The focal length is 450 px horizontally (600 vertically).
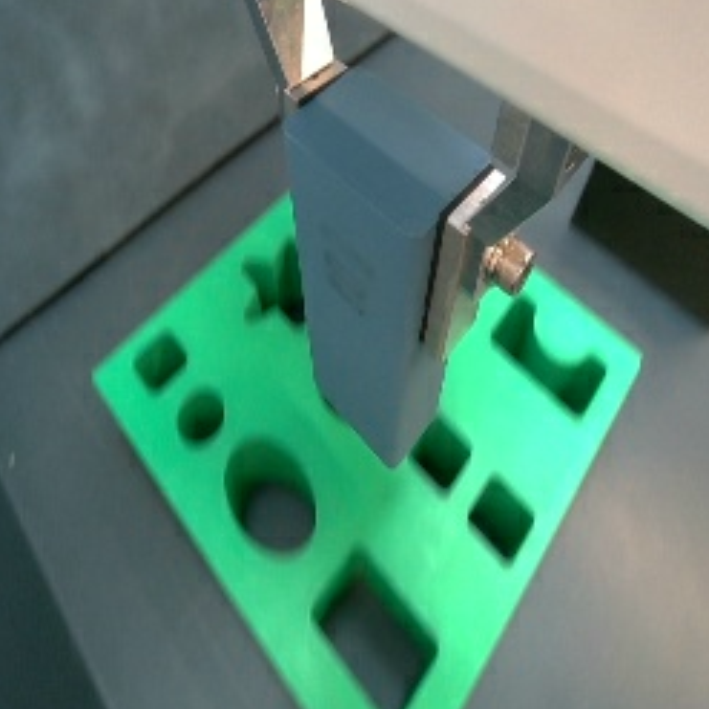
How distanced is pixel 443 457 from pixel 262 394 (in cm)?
10.9

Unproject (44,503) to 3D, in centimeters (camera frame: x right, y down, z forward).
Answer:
(-19.2, 7.0, 27.4)

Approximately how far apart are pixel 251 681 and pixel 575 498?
20.6 cm

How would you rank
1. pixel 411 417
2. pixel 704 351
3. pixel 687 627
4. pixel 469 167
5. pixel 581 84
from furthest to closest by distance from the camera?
pixel 704 351, pixel 687 627, pixel 411 417, pixel 469 167, pixel 581 84

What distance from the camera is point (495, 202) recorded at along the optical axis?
106 millimetres

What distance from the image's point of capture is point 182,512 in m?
0.22

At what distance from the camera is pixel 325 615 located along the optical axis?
23.9 cm

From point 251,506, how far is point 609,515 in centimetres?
21.9

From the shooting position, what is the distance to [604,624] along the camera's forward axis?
0.816 ft

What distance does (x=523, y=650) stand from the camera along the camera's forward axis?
0.798 ft

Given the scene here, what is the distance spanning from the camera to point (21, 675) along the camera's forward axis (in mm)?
203

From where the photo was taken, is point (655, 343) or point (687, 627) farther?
point (655, 343)

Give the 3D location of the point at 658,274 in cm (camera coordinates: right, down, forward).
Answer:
(23.0, -4.6, 33.9)

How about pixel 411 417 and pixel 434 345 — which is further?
pixel 411 417

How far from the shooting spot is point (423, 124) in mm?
122

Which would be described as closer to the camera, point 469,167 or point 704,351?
point 469,167

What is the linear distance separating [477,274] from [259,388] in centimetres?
16.7

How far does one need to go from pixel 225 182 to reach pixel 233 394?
0.644 feet

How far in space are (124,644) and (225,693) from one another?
6.0cm

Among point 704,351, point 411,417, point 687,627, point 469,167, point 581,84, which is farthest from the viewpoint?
point 704,351

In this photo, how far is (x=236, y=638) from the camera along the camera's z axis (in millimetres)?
244

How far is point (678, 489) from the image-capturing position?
28.1cm

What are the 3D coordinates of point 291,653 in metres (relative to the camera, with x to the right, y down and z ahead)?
(-0.028, 0.100, 0.198)
